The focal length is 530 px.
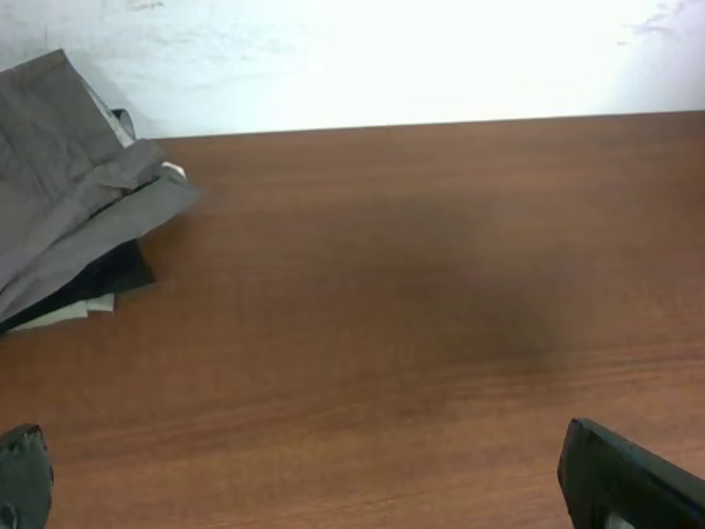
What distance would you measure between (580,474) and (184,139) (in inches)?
25.98

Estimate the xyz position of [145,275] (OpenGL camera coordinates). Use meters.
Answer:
(-0.201, -0.011, -0.498)

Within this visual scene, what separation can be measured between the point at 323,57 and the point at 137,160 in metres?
0.283

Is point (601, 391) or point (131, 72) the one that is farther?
point (131, 72)

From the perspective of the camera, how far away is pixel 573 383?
1.664 ft

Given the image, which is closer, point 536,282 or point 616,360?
point 616,360

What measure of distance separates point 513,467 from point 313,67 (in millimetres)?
496

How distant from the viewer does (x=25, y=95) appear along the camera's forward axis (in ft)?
1.695

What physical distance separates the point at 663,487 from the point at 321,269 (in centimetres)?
48.9

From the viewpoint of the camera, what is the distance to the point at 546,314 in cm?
55.8

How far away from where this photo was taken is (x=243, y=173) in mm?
639

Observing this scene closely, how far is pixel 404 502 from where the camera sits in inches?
16.23

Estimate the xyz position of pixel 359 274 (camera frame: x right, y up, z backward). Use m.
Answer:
(0.006, -0.010, -0.559)

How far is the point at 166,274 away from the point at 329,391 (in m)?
0.205

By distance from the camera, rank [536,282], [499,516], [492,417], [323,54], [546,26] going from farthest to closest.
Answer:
[546,26]
[323,54]
[536,282]
[492,417]
[499,516]

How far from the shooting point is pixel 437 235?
61.3 centimetres

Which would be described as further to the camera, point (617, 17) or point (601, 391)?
point (617, 17)

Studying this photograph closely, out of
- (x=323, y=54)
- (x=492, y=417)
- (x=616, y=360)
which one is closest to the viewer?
(x=492, y=417)

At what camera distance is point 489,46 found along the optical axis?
27.43 inches

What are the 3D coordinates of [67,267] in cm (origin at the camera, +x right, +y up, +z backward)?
(-23.7, -0.3, -42.0)

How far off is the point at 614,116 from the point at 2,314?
0.853 m

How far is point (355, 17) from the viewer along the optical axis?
24.42 inches

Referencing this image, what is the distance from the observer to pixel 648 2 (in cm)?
71.3
